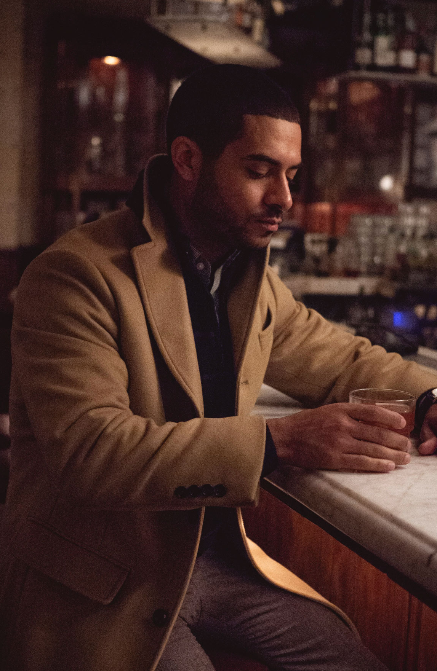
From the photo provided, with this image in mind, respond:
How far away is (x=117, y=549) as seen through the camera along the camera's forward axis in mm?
1171

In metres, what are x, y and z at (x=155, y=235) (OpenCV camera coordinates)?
(-0.12, -0.19, 1.33)

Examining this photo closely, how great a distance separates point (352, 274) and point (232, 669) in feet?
14.1

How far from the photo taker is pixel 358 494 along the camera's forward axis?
1.10m

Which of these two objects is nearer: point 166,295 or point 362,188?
point 166,295

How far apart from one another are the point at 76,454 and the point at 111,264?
35cm

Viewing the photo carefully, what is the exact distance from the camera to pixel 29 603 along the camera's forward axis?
3.79ft

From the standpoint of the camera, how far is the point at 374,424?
1.24 meters

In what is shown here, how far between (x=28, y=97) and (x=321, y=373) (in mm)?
4727

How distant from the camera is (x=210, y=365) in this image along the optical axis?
1.37 metres

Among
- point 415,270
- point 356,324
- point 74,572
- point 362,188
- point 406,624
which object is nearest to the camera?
point 74,572

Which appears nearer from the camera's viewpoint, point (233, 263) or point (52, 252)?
point (52, 252)

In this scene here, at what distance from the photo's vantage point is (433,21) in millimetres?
6447

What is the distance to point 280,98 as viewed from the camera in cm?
136

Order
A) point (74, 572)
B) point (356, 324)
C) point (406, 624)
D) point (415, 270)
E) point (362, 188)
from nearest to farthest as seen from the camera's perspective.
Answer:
point (74, 572) < point (406, 624) < point (356, 324) < point (415, 270) < point (362, 188)

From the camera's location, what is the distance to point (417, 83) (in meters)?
5.74

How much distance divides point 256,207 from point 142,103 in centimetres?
474

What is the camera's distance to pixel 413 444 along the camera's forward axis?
140cm

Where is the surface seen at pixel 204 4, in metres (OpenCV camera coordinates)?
(-0.06, -1.45, 3.18)

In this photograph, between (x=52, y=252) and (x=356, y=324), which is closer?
(x=52, y=252)

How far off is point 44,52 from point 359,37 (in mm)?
2408

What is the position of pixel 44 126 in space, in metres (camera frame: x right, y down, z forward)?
(-1.35, -1.62, 5.60)

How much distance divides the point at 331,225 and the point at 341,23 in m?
1.58
